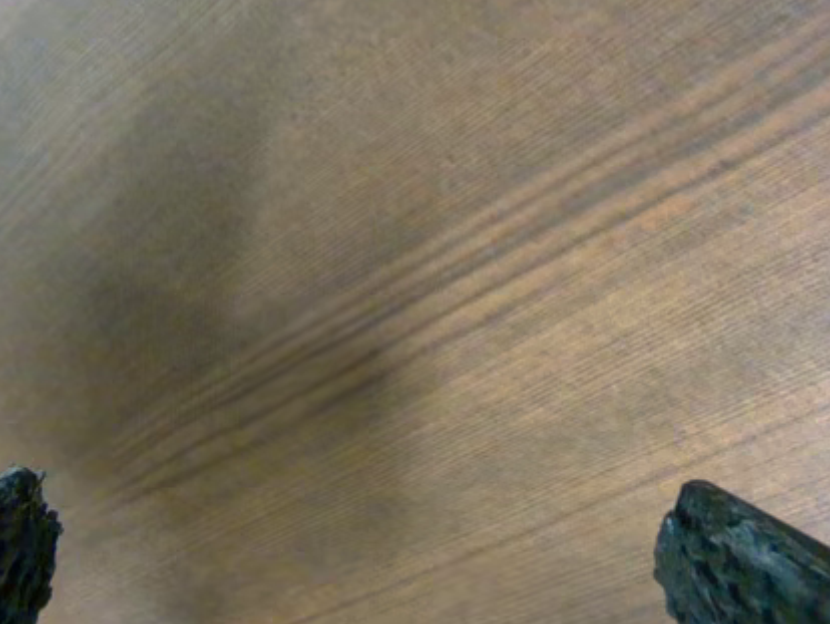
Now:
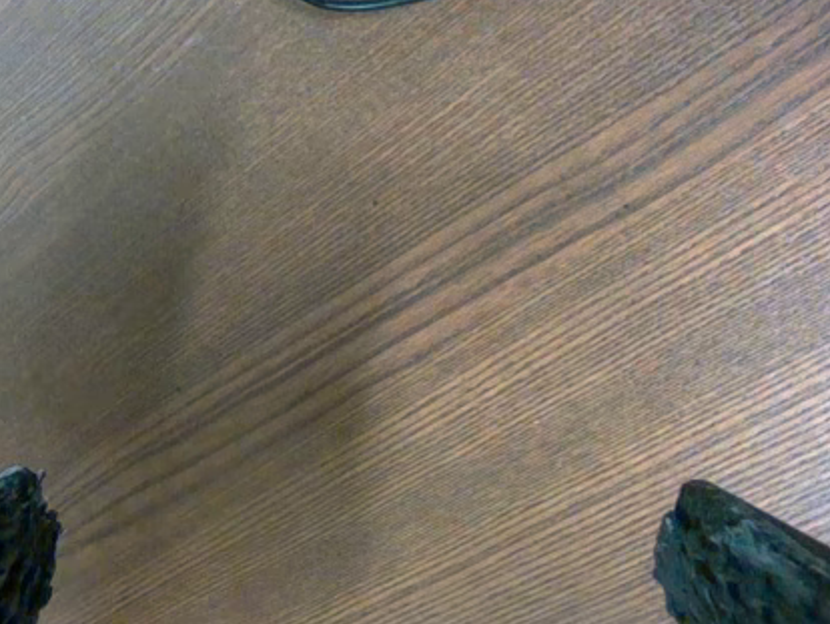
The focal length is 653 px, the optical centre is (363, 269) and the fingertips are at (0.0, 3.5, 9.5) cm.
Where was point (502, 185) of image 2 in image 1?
[584, 139]
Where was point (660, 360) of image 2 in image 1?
[752, 326]
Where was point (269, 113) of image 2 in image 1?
[339, 63]
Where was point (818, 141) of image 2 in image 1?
out of view
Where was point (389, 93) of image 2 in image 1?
[467, 42]
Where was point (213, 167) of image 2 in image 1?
[280, 119]
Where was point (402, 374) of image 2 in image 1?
[470, 335]
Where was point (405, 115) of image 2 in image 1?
[483, 64]
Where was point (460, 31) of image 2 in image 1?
out of view
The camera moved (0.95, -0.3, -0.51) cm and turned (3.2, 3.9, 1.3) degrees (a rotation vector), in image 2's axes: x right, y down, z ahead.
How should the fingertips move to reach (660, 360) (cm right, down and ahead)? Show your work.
In image 1: (752, 326)
Lens distortion: small
With the camera's turn undone = (752, 326) rotated by (-3.2, -3.9, -1.3) degrees = (698, 352)
Parallax in x = 698 − 660 = 38 px
Pixels from centre = 698 − 363 = 335 px
Depth = (focal length × move right − pixels from centre × move ahead) ÷ parallax = (653 × 0.95 − 335 × (-0.51)) ÷ 38 = (620.35 − (-170.85)) ÷ 38 = 791.2 ÷ 38 = 20.8 cm
Right of the camera = (x − centre x) × depth ÷ focal length = (660 − 363) × 20.8 ÷ 653 = 9.5 cm
Down from the camera = (y − centre y) × depth ÷ focal length = (360 − 269) × 20.8 ÷ 653 = 2.9 cm
Offset = (right, down, depth) − fingertips = (9.5, 2.9, 20.8) − (0.0, 3.5, 9.5) = (9.5, -0.6, 11.3) cm
Between the fingers? no
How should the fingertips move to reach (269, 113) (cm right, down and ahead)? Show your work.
In image 1: (339, 63)
Lens distortion: small
With the camera's turn undone = (339, 63) rotated by (-3.2, -3.9, -1.3) degrees = (291, 103)
Parallax in x = 291 − 269 = 22 px
Pixels from centre = 291 − 363 = -72 px
Depth = (focal length × move right − pixels from centre × move ahead) ÷ parallax = (653 × 0.95 − (-72) × (-0.51)) ÷ 22 = (620.35 − 36.72) ÷ 22 = 583.63 ÷ 22 = 26.5 cm
Right of the camera = (x − centre x) × depth ÷ focal length = (269 − 363) × 26.5 ÷ 653 = -3.8 cm
Down from the camera = (y − centre y) × depth ÷ focal length = (113 − 269) × 26.5 ÷ 653 = -6.3 cm
Offset = (right, down, depth) − fingertips = (-3.8, -6.3, 26.5) − (0.0, 3.5, 9.5) = (-3.8, -9.8, 17.0) cm
Between the fingers? no
